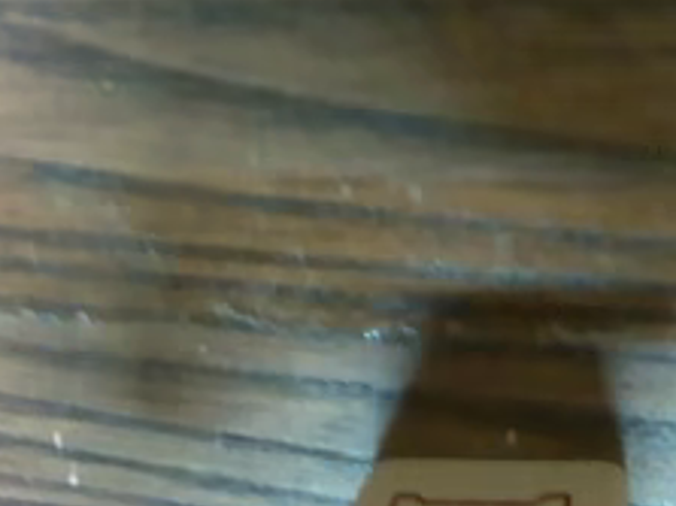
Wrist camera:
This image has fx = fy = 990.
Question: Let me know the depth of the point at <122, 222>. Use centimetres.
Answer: 11.4 cm

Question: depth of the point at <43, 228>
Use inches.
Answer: 4.6 in

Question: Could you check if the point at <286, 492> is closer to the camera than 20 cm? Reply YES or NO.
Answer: YES

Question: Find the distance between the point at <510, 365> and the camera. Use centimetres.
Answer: 10.7 cm

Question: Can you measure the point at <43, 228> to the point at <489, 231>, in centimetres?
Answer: 5.0 cm

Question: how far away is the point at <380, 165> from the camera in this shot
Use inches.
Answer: 4.1 in

